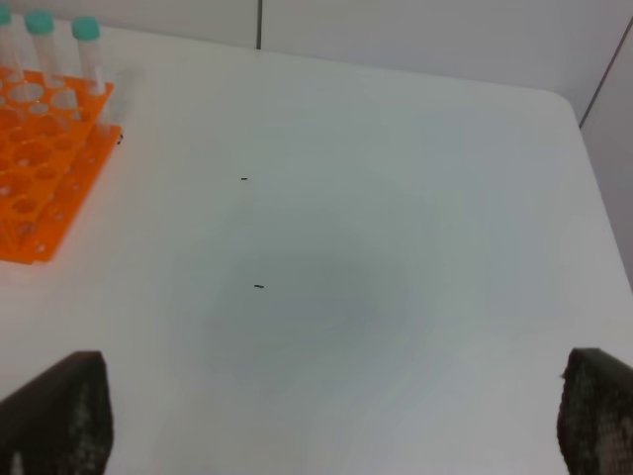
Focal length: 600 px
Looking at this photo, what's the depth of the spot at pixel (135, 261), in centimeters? 48.4
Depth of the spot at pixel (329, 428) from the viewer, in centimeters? 40.8
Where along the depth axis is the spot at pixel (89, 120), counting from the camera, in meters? 0.512
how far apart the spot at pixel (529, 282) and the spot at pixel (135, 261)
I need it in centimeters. 32.9
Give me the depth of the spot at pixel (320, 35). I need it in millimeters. 702
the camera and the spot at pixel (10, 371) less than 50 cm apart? yes
